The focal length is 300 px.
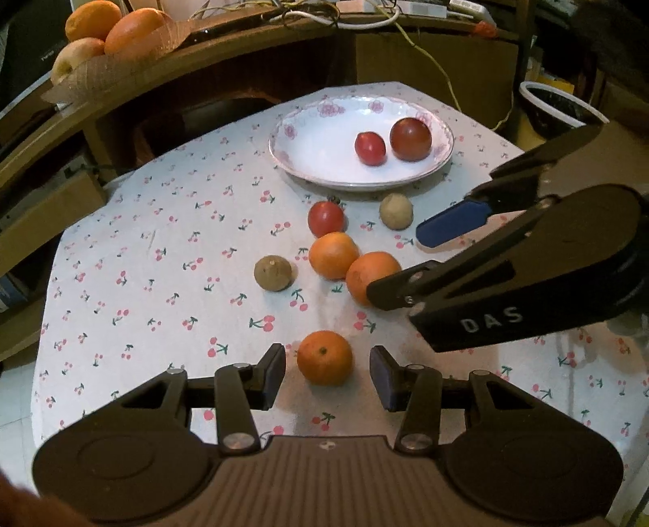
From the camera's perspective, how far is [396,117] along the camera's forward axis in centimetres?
30.6

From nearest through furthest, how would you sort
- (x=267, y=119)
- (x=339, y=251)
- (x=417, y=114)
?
(x=339, y=251) → (x=417, y=114) → (x=267, y=119)

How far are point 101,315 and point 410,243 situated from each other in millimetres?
267

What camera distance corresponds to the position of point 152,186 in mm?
310

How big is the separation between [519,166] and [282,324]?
0.575ft

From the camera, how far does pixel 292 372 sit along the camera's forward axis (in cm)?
17.6

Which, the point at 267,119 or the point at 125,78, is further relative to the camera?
the point at 267,119

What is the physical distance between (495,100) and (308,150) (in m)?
0.53

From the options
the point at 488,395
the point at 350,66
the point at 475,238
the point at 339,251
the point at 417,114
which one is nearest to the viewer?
the point at 488,395

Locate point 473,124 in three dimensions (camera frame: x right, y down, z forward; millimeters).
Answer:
(194, -206, 324)

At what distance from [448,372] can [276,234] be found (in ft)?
0.55

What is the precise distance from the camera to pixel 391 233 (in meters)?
0.23

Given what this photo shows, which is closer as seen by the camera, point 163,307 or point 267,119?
point 163,307

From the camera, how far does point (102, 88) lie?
23.0 cm

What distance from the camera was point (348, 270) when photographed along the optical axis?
20.0 centimetres

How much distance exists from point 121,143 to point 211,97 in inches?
6.01

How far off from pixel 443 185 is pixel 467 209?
12.6 cm

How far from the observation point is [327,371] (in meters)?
0.15

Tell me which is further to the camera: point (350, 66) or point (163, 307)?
point (350, 66)

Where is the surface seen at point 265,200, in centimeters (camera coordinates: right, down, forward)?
(-5.6, -7.4, 26.8)

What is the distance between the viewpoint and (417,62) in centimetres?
40.3

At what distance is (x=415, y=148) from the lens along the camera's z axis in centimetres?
25.2

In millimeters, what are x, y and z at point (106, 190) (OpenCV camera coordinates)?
(-307, -126, 325)
